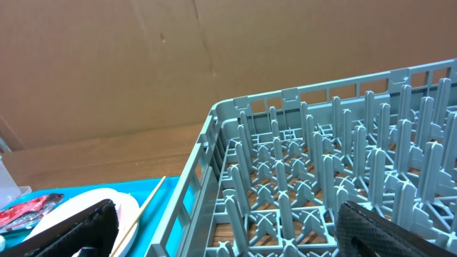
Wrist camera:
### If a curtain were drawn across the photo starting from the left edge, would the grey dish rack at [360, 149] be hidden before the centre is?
no

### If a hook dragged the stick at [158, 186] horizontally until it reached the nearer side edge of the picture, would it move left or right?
left

